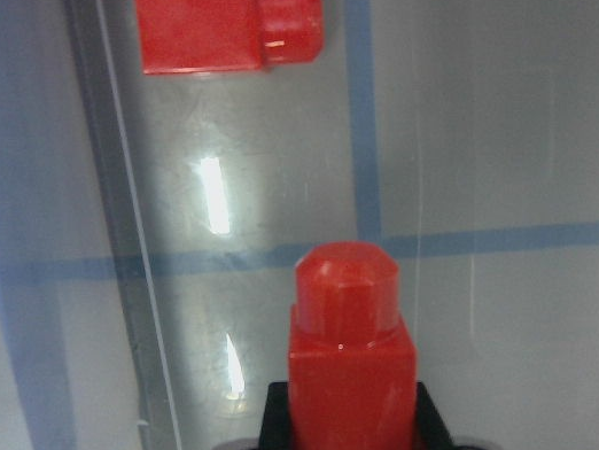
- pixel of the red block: <348, 389>
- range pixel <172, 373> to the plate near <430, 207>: can't see any plate
